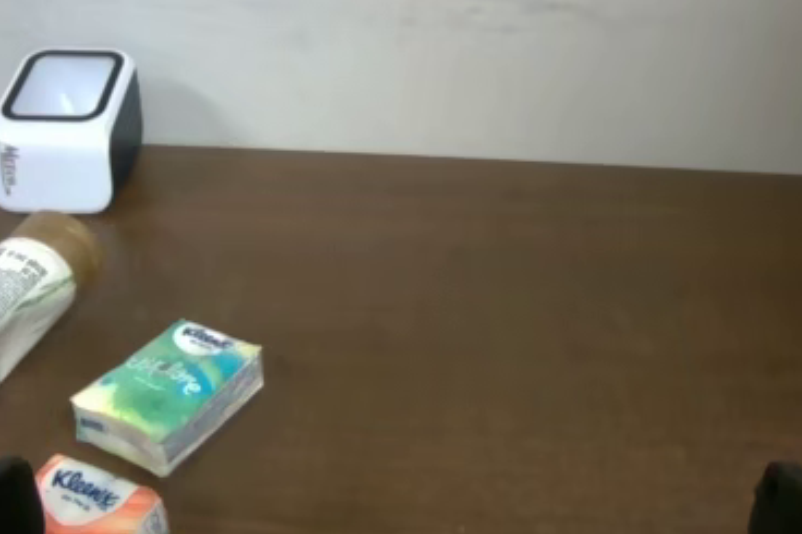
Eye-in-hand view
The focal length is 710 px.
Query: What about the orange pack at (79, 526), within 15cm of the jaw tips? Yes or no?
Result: no
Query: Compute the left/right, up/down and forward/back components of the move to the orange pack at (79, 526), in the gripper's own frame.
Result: 11.4cm left, 13.1cm down and 11.8cm forward
